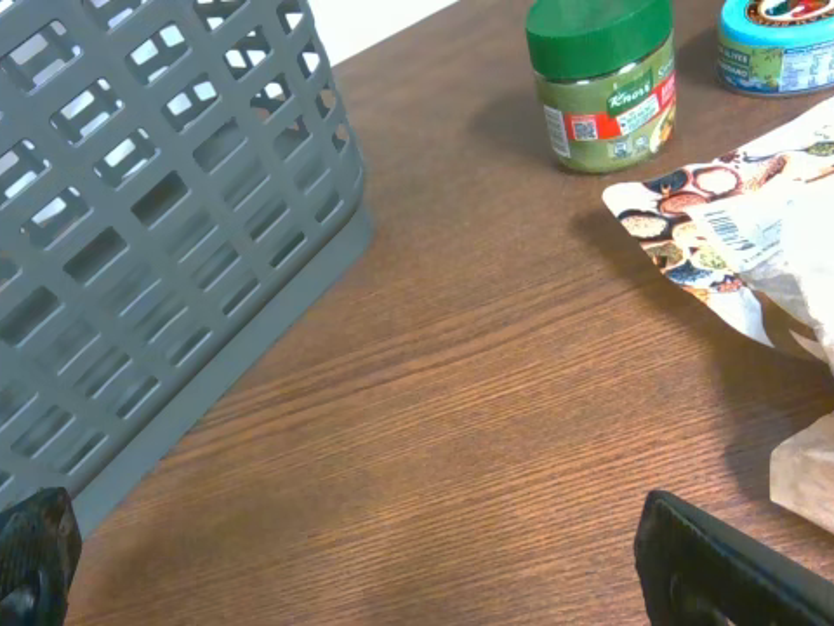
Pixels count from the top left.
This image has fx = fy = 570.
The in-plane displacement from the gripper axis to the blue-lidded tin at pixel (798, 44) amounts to 214 millimeters to the right and 77 millimeters up.
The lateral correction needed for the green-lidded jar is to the right.
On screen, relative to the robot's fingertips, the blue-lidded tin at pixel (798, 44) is higher.
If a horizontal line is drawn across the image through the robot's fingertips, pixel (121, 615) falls below it.
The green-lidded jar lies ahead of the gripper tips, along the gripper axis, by 213 millimeters.
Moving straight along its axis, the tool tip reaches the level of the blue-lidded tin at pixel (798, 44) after 233 millimeters.
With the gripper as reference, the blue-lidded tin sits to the right.
